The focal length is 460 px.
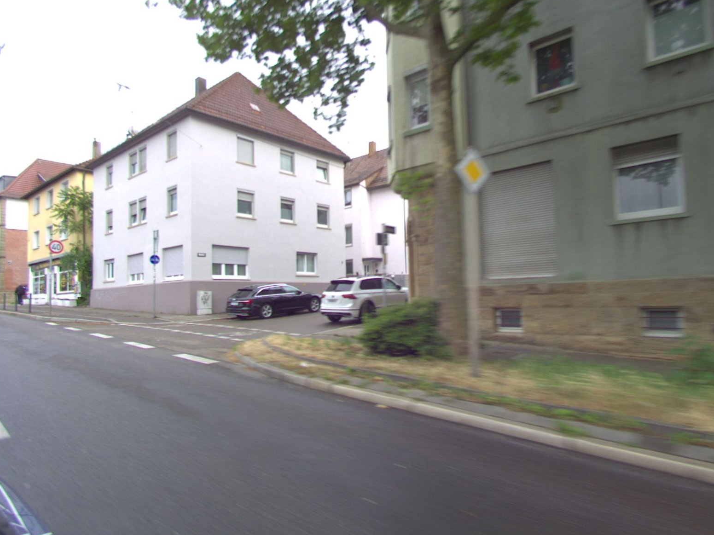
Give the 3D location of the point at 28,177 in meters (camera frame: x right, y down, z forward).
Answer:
(-36.43, -9.69, 52.13)

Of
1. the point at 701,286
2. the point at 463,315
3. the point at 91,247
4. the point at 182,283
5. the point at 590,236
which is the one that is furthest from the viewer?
the point at 91,247

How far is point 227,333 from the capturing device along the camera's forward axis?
14954 millimetres

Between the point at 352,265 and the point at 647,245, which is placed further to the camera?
the point at 352,265

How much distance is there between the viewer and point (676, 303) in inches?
349

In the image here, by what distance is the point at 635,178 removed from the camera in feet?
32.5

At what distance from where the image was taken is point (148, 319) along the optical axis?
2103 centimetres

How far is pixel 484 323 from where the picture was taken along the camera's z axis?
552 centimetres

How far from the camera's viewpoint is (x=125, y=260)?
26887mm

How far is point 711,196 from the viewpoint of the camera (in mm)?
8570

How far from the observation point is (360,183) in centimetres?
3579

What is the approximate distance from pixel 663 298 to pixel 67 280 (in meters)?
36.7

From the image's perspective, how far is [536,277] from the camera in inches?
432

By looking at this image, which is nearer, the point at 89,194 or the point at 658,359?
the point at 658,359

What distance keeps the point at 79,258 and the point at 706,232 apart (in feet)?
114

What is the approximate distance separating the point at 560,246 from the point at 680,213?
2380 millimetres

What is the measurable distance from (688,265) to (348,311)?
9.92m

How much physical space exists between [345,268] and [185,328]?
14.1 m

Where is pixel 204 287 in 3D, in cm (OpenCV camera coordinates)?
(-725, 93, 2214)

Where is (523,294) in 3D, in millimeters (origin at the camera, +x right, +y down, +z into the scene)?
(4014, 639, 10955)

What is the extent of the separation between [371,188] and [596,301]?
2760cm

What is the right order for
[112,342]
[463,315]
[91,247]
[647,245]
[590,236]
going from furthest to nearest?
[91,247], [112,342], [590,236], [647,245], [463,315]
